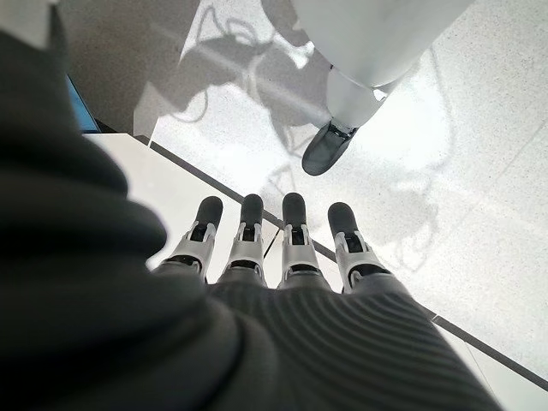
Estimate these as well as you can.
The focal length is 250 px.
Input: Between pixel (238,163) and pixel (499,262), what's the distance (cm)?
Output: Approx. 54.3cm.
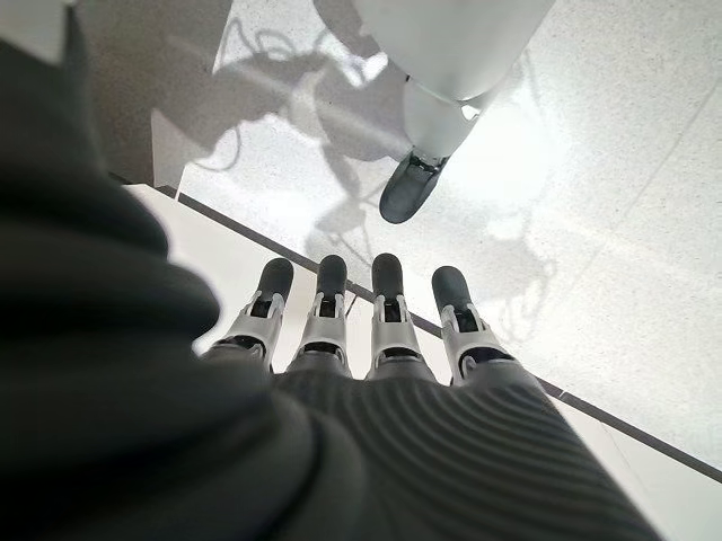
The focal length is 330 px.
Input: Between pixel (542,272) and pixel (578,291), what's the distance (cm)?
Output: Approx. 6.0cm.
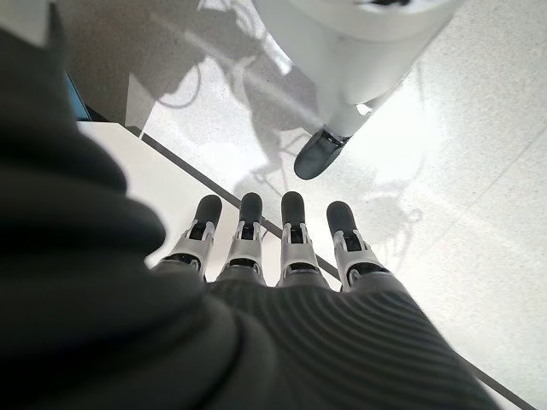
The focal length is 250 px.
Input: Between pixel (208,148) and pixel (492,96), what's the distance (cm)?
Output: Approx. 52.6cm.
